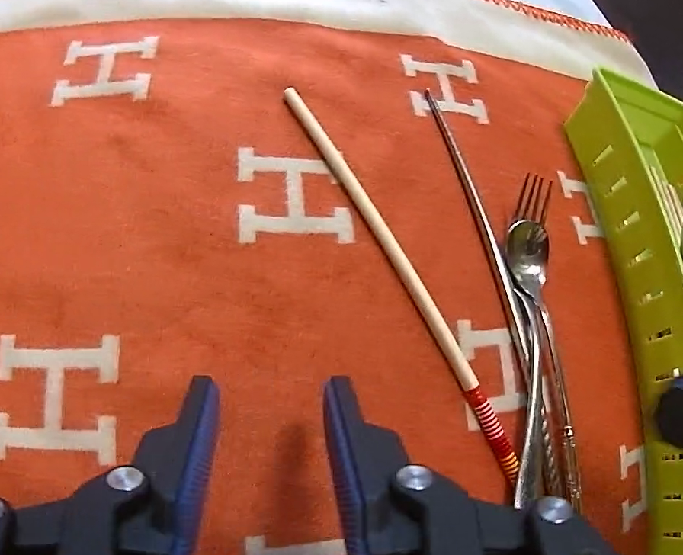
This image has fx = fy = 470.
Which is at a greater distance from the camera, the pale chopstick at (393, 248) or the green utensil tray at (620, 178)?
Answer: the green utensil tray
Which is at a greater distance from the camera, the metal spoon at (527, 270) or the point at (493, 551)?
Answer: the metal spoon at (527, 270)
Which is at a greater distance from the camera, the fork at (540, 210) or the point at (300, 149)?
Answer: the fork at (540, 210)
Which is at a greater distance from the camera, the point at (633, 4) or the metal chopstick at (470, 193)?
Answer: the point at (633, 4)
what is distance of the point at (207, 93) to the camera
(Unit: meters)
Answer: 0.192 m
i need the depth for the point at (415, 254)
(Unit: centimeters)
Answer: 19.3 cm
